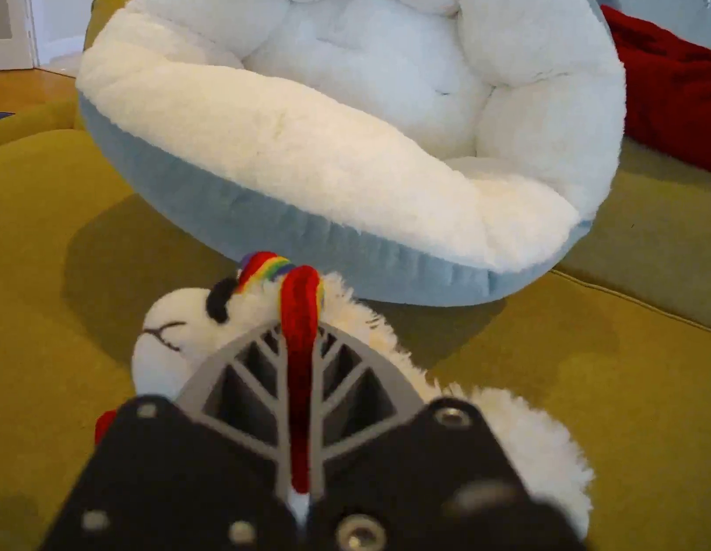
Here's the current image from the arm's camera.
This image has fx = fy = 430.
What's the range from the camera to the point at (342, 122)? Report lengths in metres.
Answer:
0.316 m
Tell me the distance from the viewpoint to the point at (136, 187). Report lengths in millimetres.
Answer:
320 mm
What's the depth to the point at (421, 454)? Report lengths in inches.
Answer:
2.7 in
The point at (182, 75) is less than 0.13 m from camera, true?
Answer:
nope
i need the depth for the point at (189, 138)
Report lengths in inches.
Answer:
11.0 in
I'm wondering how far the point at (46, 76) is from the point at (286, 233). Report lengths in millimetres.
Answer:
3322 mm
